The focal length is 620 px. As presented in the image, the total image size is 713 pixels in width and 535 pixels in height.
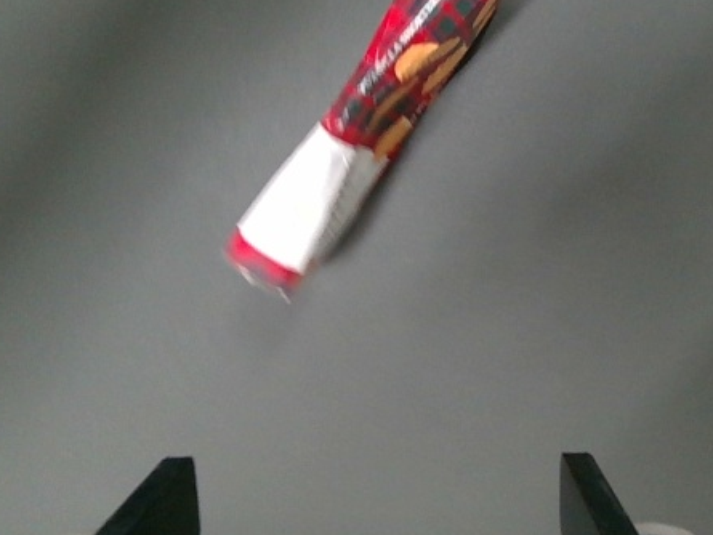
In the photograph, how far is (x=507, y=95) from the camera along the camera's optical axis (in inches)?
15.64

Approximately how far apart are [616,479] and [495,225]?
216 millimetres

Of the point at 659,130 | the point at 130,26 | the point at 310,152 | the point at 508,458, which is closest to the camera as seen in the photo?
the point at 310,152

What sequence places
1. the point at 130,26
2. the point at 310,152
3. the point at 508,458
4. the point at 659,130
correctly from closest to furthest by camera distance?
the point at 310,152
the point at 659,130
the point at 130,26
the point at 508,458

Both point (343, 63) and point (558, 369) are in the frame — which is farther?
point (558, 369)

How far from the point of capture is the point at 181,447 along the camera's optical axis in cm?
48.3

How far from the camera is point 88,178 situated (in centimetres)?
44.3

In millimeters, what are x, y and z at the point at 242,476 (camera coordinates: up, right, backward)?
(-159, -85, -484)

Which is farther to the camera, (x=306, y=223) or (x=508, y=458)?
(x=508, y=458)

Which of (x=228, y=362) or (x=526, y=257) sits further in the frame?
(x=228, y=362)

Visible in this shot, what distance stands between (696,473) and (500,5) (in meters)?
0.36

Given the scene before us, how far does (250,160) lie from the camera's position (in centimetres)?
42.6

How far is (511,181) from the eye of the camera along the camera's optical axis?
409mm

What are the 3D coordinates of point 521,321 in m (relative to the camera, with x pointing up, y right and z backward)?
(-0.038, 0.116, -0.430)

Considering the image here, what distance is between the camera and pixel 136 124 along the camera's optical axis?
0.43 meters

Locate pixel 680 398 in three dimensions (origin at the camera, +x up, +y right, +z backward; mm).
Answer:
(-95, 235, -430)

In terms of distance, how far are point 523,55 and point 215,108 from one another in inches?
8.06

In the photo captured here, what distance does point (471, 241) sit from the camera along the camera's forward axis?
1.380 ft

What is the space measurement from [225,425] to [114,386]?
86 mm

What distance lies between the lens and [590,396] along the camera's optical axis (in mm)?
437

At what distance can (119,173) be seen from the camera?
43.9cm

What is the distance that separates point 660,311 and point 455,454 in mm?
181

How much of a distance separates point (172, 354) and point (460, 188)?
9.45 inches
